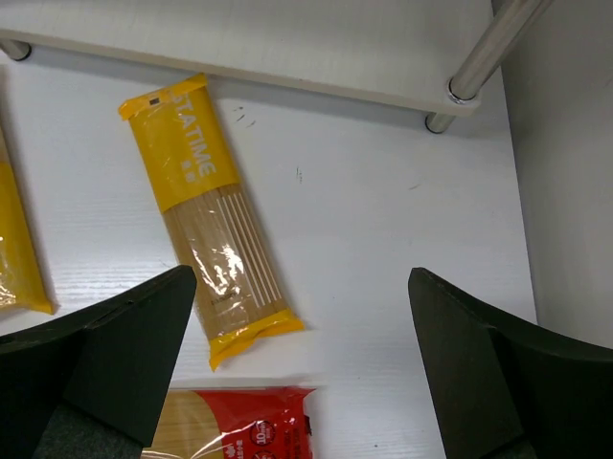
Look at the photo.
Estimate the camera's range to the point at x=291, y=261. Close to 0.371 m.
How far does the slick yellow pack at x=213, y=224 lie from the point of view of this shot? 0.350 m.
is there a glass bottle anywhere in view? No, no bottle in view
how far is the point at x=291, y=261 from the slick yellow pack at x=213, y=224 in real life My estimate is 0.083 m.
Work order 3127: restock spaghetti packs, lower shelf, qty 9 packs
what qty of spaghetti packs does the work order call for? 9 packs
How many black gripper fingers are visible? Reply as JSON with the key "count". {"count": 2}
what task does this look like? Picking or placing food packs on a shelf
